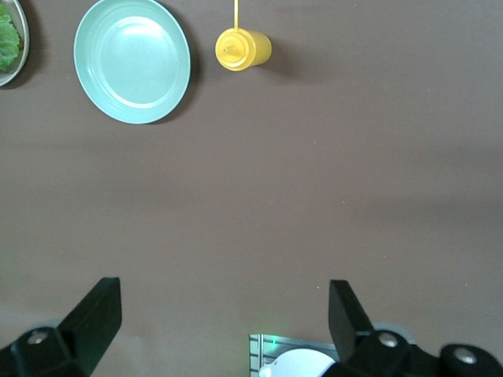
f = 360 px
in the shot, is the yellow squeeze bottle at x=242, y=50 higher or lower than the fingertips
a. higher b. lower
a. higher
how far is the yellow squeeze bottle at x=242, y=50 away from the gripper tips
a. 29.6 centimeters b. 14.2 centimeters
a. 29.6 centimeters
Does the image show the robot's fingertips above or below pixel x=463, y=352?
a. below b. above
b. above
